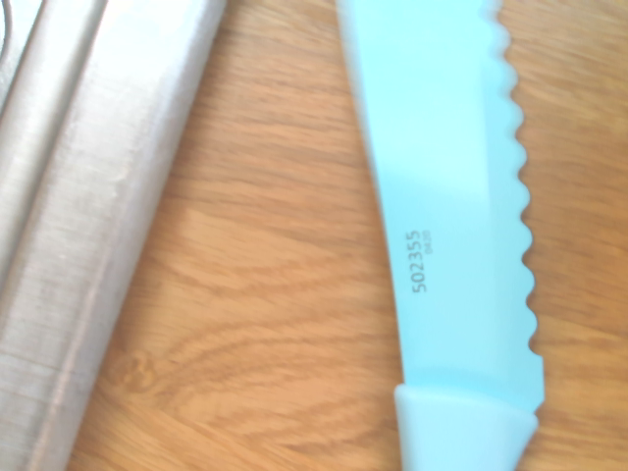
Give an estimate of the distance between the spot at (152, 248) and the spot at (467, 152). (in inches) Answer in JSON. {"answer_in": 3.1}
In the actual world, the spot at (10, 221) is how far from the spot at (68, 25) (inches)? Answer in JSON. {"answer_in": 1.9}
How far away from the viewer does the spot at (440, 402) sit (inches)? Answer in JSON. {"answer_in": 5.2}
In this picture, how far from the camera is the spot at (10, 221) (inches)? Answer in JSON. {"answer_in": 5.5}
How far off is the spot at (187, 333) from the spot at (432, 122) (inches)? Answer in JSON. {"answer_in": 3.0}
What's the camera's distance to the spot at (432, 122) (inches)? Answer in JSON. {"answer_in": 5.5}
Can you tell how far the spot at (187, 333) is from the camera (inches)? Answer in JSON. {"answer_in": 5.7}
